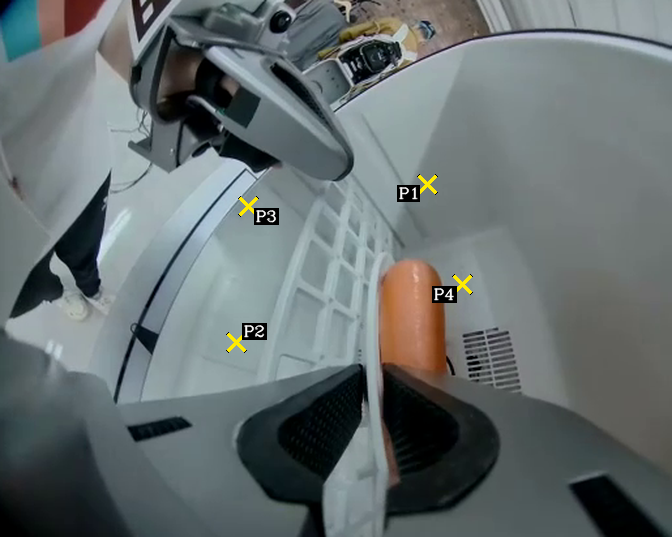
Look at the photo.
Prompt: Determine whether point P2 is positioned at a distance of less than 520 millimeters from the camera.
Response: Yes.

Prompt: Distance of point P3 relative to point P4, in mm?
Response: 283

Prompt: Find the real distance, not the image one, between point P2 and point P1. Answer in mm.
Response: 346

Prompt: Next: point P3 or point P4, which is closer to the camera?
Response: point P4

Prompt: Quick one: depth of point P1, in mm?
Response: 185

